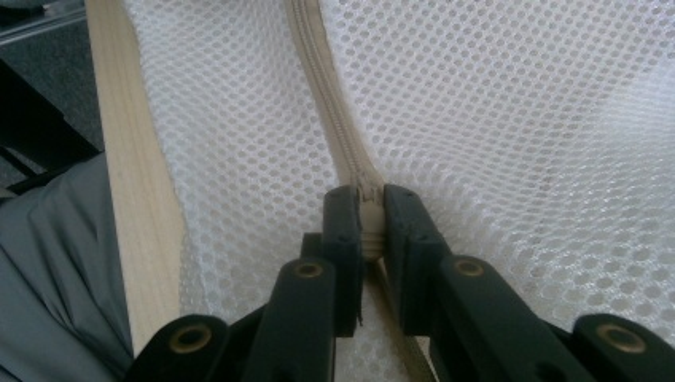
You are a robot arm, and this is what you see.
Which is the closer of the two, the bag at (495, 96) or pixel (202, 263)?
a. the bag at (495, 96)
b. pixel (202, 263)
b
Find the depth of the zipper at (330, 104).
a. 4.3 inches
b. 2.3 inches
a
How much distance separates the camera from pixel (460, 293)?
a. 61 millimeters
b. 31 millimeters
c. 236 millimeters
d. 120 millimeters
a
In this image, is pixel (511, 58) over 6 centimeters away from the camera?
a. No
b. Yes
b
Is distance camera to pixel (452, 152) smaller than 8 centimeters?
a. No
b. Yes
a
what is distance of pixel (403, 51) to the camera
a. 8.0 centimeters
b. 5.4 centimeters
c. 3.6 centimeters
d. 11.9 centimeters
d
